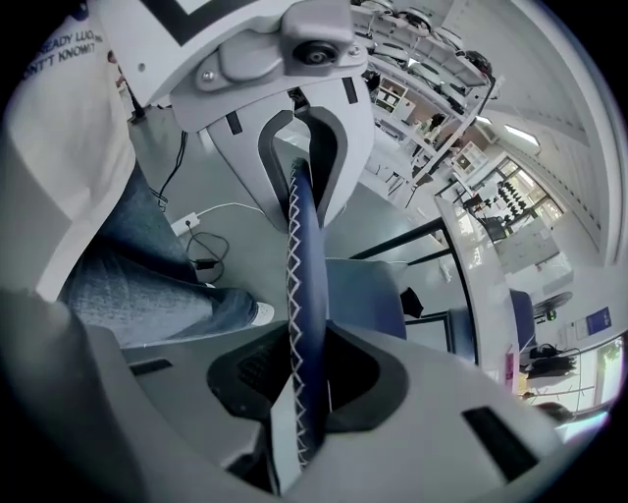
How far does the camera sit from the point at <329, 254>?
1: 49.2 centimeters
2: 108.1 centimeters
2
How far does the camera sit from the point at <435, 326>?
1: 103.9 centimeters
2: 193.2 centimeters
3: 55.9 centimeters
1
How far does the camera sit from the point at <257, 268>?
1: 88.7 centimeters
2: 165.9 centimeters
1
How far does the camera sit from the point at <433, 288>?
1: 455.7 centimeters
2: 122.4 centimeters
3: 236.1 centimeters
2
How far does the camera sit from the point at <406, 206>?
1: 114.3 centimeters
2: 231.6 centimeters
2
How far does the camera sit from the point at <220, 185>?
1: 104.5 centimeters
2: 13.2 centimeters
3: 52.5 centimeters
4: 26.3 centimeters
1
Say the depth of the point at <204, 170>.
1: 180.3 centimeters
2: 106.2 centimeters
2
